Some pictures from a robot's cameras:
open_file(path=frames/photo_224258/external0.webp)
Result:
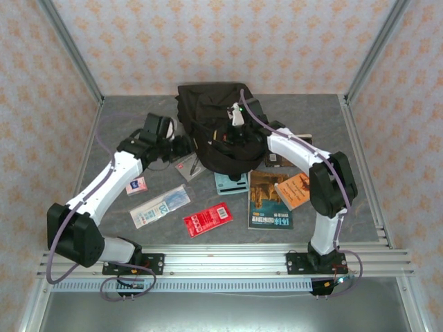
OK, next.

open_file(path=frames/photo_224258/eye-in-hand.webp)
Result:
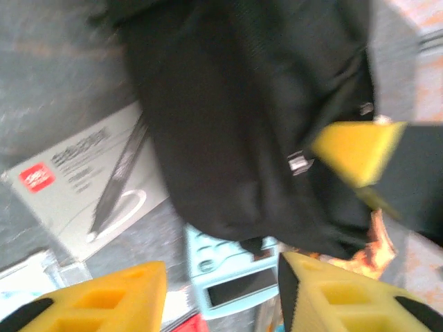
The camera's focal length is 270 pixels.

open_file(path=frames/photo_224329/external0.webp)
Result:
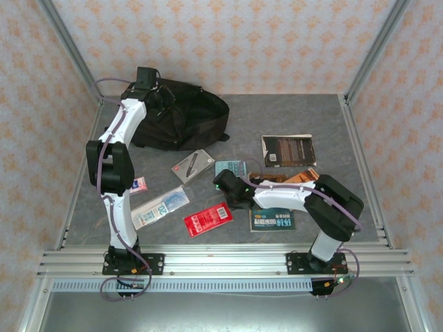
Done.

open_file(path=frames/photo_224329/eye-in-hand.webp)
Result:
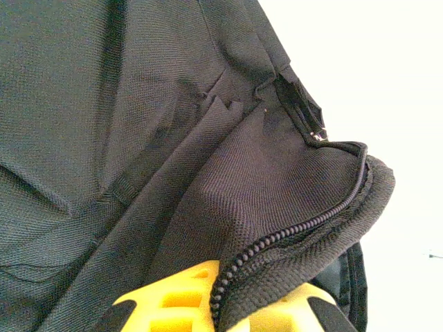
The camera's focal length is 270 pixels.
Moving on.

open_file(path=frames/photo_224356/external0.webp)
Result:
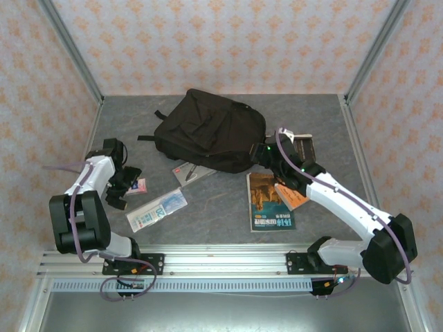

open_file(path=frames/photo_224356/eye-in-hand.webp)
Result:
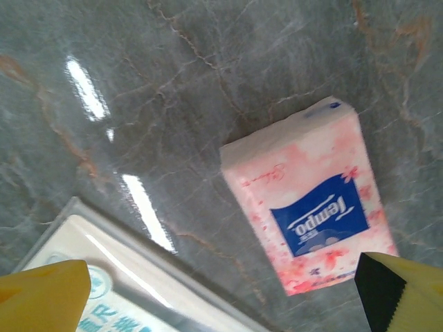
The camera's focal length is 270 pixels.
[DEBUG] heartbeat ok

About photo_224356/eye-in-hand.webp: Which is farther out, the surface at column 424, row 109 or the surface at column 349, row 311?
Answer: The surface at column 349, row 311.
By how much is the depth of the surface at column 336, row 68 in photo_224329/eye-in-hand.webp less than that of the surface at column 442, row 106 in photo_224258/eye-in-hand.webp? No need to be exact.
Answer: 372 mm.
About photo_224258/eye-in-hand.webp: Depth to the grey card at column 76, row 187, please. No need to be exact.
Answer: Approx. 200 mm.
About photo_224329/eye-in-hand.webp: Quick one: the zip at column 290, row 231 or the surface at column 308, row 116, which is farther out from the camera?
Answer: The surface at column 308, row 116.
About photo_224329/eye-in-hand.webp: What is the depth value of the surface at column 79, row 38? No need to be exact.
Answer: Approx. 131 mm.
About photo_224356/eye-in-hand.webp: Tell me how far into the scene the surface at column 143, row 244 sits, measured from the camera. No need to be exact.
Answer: Approx. 145 mm.
